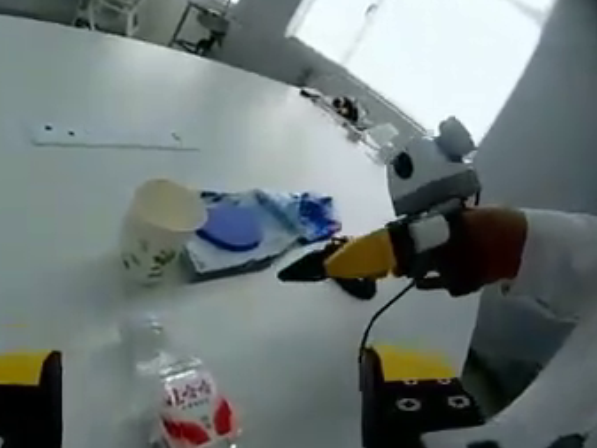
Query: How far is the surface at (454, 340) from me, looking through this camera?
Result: about 61.2cm
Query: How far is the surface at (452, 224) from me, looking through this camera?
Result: about 27.7cm
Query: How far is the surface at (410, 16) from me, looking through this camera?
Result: about 232.4cm
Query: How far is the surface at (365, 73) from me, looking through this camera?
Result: about 257.1cm
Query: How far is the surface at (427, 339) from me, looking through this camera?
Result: about 56.2cm
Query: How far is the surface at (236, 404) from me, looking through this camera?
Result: about 28.6cm
